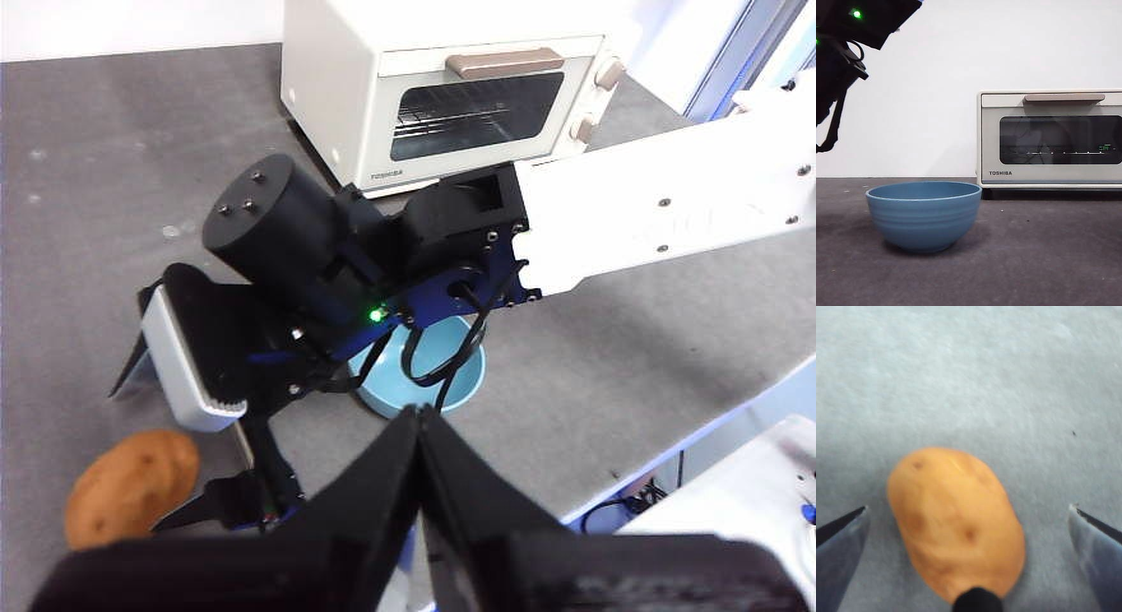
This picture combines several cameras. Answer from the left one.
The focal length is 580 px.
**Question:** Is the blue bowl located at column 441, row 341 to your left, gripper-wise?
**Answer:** No

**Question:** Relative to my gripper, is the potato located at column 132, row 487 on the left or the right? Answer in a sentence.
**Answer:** The potato located at column 132, row 487 lies to the gripper's left.

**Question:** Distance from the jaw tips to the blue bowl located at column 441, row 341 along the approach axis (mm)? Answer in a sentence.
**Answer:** Along the gripper's pointing direction, the blue bowl located at column 441, row 341 lies ahead of the fingertips by 382 mm.

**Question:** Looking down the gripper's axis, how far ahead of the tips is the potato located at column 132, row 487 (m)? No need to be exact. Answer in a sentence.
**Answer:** The fingertips would draw level with the potato located at column 132, row 487 after a forward move of 0.20 m.

